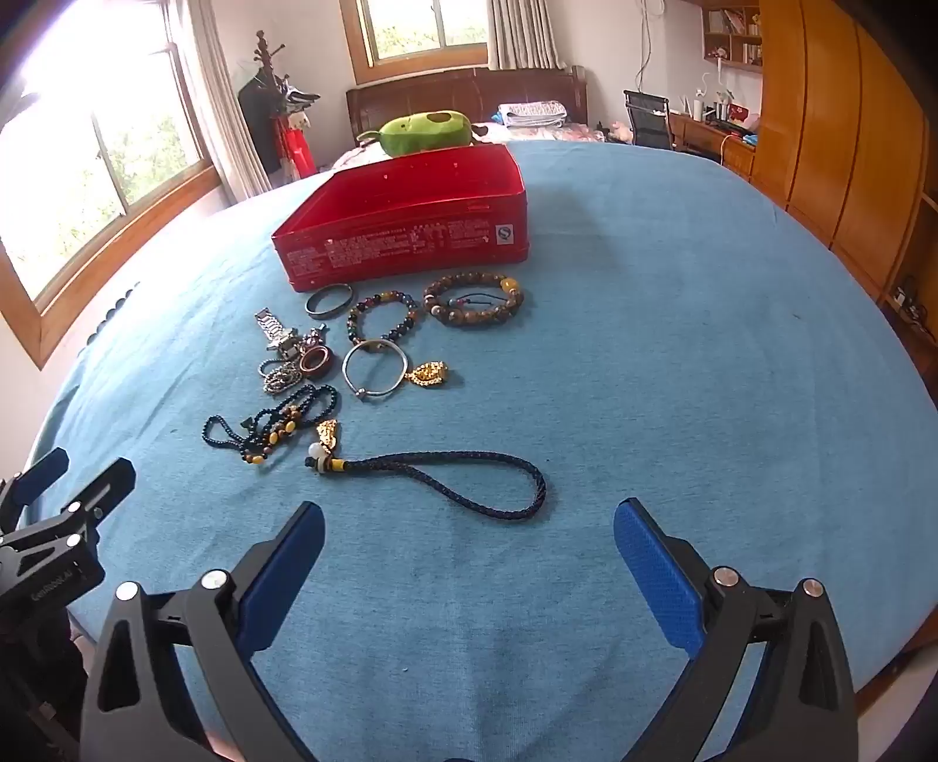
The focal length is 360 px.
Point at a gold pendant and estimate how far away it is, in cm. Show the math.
Position in the image: (431, 374)
Endpoints: (405, 377), (447, 371)
Size in the image = √((447 - 405)² + (377 - 371)²) = 42 px
Real size ≈ 2.9 cm
Distance from the camera = focal length × real size / size in the image = 360 × 2.9 / 42 = 24.9 cm
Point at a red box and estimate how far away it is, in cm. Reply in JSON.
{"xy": [447, 207], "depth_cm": 27.1}
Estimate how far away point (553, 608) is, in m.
0.14
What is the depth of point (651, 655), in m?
0.12
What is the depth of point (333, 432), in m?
0.22
